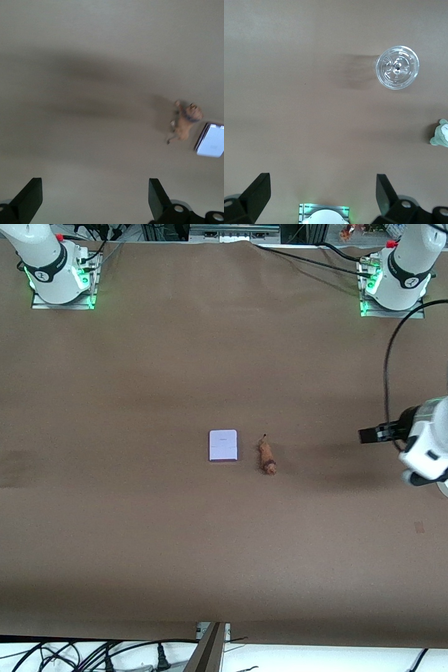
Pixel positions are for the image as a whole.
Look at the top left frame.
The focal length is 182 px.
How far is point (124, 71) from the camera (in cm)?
37.1
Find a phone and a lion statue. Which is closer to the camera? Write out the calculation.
Phone: pixel (214, 140), depth: about 44.8 cm
Lion statue: pixel (185, 122), depth: about 37.4 cm
Compare the depths: 37.4 < 44.8
Closer: lion statue
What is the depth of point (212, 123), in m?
0.43
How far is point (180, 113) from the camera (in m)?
0.39
